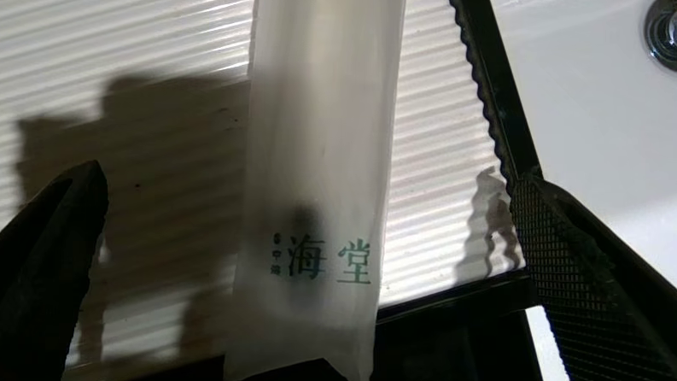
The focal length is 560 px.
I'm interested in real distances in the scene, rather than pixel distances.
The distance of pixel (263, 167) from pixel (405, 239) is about 43mm.
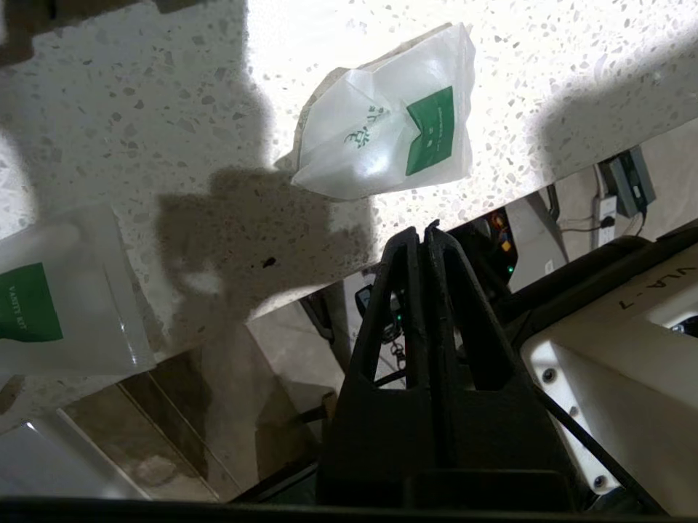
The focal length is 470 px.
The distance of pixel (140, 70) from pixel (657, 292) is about 325mm.
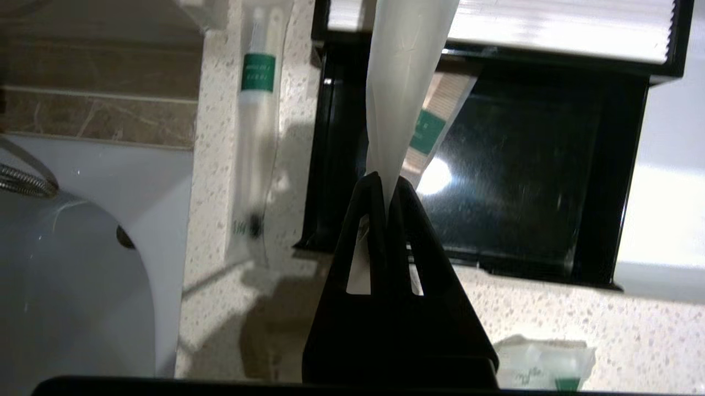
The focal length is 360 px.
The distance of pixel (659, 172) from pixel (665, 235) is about 48mm.
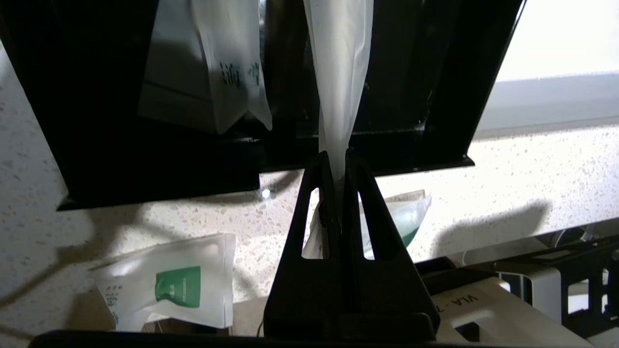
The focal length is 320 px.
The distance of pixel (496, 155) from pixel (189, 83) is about 244mm.
